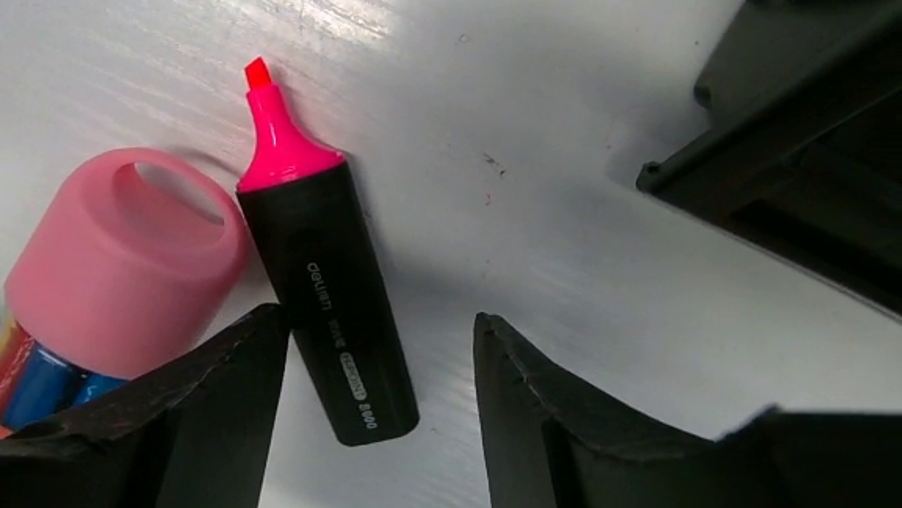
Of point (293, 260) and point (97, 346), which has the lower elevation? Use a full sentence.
Of point (293, 260) and point (97, 346), point (293, 260) is lower.
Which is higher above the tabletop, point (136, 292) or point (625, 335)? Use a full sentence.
Of point (136, 292) and point (625, 335), point (136, 292) is higher.
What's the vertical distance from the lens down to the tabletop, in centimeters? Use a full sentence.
The lens's height over the tabletop is 15.3 centimeters.
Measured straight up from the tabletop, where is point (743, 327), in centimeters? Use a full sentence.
Point (743, 327) is 0.0 centimeters above the tabletop.
